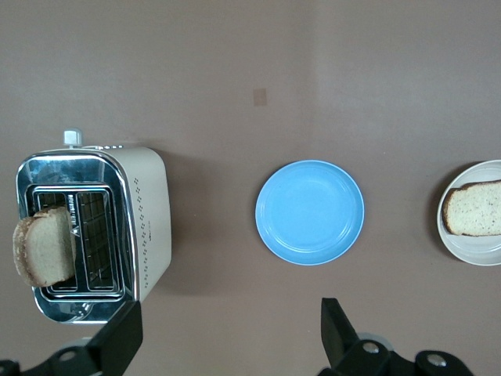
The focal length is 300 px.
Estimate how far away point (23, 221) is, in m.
0.372
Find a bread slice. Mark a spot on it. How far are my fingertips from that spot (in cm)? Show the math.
Where the fingertips would meet: at (233, 306), depth ≈ 16.4 cm
Bread slice: at (43, 245), depth ≈ 38.3 cm
Forward = object depth − fingertip depth = 38.3 − 16.4 = 21.9 cm
Right of the fingertips ≈ -25.7 cm
Down from the fingertips ≈ 0.7 cm
Straight-line distance = √(forward² + right² + down²) = √(21.9² + (-25.7)² + 0.7²) = 33.8 cm
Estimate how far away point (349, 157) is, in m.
0.556
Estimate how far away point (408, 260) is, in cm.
58.7
